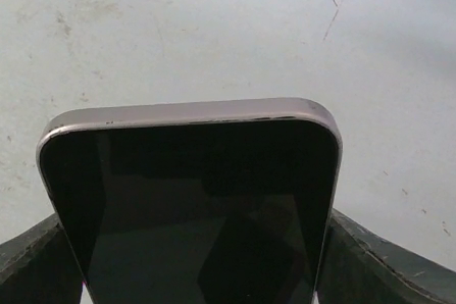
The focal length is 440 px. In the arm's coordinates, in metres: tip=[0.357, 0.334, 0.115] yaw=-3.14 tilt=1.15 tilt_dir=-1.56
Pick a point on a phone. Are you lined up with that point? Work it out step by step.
Phone: at (191, 184)
Going straight down, the gripper lands at: (197, 212)
Error right in the image ≈ 0.001 m
Error up in the image ≈ 0.000 m
Image right, in the arm's axes = (cos(yaw), sin(yaw)) = (cos(-3.14), sin(-3.14)) = (-1.000, -0.002)
Image up, in the arm's axes = (-sin(yaw), cos(yaw)) = (0.002, -1.000)
Move = error right · image right + error up · image up = 0.001 · (-1.000, -0.002) + 0.000 · (0.002, -1.000) = (-0.001, 0.000) m
New position = tip + move = (0.357, 0.334) + (-0.001, 0.000) = (0.356, 0.334) m
Length of the move = √((-0.001)² + 0.000²) = 0.001 m
Lined up (within 0.02 m)? 0.001 < 0.02, so yes
